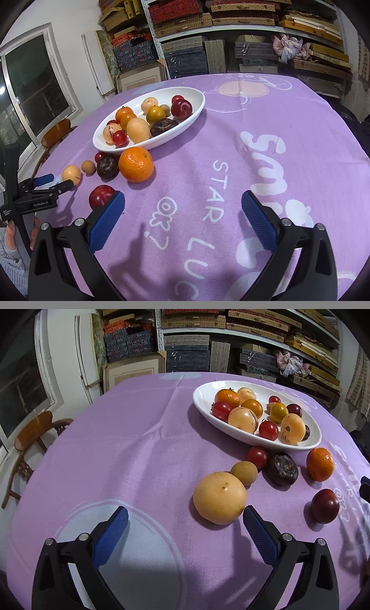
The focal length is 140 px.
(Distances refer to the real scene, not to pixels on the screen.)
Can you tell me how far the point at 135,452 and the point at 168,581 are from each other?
0.529 feet

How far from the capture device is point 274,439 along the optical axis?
16.7 cm

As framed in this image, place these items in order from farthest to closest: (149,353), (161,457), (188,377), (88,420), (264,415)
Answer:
(149,353) > (188,377) > (88,420) > (264,415) > (161,457)

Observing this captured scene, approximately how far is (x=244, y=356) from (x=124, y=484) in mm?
1350

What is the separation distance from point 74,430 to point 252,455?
14.15 inches

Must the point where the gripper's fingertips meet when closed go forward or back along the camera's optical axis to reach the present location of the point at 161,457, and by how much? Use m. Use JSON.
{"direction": "forward", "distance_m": 0.051}

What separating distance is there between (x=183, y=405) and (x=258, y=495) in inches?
9.06

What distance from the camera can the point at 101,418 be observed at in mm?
273

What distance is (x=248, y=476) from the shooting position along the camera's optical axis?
133 millimetres

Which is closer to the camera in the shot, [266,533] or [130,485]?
[266,533]

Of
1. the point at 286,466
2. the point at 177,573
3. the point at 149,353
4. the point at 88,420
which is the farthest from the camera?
the point at 149,353

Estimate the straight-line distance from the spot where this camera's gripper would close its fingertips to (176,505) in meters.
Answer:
0.013

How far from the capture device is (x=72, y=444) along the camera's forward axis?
0.217 metres

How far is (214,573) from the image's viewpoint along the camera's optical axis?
0.092m

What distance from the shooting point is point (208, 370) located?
107.1 cm

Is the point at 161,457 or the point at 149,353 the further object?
the point at 149,353

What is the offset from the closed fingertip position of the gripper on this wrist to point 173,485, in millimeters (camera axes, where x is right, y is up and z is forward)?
(-13, 15, 23)

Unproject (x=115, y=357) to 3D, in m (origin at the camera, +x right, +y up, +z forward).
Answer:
(-0.727, 1.126, 1.012)

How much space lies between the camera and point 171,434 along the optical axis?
0.214 metres

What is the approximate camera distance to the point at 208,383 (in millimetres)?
275

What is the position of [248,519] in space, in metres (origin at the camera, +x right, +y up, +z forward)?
(0.050, -0.042, 0.099)

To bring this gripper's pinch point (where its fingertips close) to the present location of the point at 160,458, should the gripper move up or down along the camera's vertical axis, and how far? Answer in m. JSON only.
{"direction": "up", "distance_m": 0.044}

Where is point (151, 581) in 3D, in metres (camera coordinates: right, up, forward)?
(-0.029, -0.097, 0.088)

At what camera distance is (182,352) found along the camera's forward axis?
954mm

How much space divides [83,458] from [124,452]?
7.9cm

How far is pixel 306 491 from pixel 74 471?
33.5 cm
